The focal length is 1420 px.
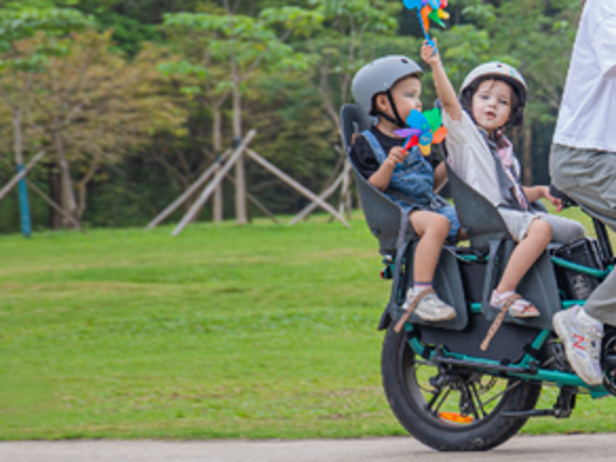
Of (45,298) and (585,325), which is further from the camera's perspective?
(45,298)

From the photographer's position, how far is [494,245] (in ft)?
19.9

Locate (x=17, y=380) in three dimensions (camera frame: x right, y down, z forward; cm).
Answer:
(-41, 21, 209)

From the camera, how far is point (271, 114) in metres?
37.2

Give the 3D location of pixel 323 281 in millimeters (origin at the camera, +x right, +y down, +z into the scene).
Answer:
(206, 631, 17863)

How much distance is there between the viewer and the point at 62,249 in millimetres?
23677

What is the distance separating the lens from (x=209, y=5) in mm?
37336

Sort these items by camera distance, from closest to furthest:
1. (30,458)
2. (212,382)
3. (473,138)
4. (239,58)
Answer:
1. (30,458)
2. (473,138)
3. (212,382)
4. (239,58)

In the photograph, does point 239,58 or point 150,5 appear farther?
point 150,5

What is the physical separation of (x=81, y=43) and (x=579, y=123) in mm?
27644

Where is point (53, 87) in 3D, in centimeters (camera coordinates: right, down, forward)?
(-549, -314, 3190)

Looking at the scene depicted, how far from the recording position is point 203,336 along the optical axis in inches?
544

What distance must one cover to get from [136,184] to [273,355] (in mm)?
29829

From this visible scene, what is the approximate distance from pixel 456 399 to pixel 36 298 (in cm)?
1045

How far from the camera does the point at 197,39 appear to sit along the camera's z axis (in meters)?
34.9

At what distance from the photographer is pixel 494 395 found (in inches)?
257

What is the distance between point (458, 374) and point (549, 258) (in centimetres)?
73

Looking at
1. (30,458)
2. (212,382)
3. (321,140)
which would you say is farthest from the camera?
(321,140)

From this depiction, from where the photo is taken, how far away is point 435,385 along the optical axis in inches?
254

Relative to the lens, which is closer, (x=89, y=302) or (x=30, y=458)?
(x=30, y=458)

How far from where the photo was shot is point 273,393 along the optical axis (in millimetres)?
9230

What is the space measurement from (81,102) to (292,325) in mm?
18932

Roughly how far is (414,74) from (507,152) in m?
0.55
